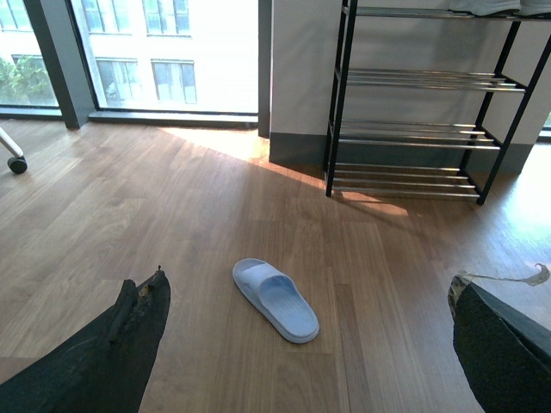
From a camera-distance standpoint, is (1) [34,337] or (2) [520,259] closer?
(1) [34,337]

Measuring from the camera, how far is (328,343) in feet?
2.140

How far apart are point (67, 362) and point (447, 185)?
1274 millimetres

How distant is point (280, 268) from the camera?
0.815 meters

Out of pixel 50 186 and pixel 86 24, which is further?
pixel 86 24

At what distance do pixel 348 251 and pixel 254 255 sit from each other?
9.30 inches

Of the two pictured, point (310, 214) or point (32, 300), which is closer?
point (32, 300)

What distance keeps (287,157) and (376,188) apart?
1.175ft

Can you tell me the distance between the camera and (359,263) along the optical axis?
0.833 m

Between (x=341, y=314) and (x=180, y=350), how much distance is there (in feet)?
1.063

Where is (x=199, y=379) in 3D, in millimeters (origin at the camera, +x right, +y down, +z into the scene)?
(-131, 290, 593)

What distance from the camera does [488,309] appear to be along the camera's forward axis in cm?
8.2

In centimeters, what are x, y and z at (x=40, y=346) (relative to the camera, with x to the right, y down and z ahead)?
(-43.4, 25.0, 63.1)

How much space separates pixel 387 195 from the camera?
1.122 meters

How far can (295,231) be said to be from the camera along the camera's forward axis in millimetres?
942

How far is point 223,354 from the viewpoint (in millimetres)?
635

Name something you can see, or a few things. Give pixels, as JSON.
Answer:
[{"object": "shoe rack", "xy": [413, 129]}]

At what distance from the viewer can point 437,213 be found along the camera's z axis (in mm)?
1032
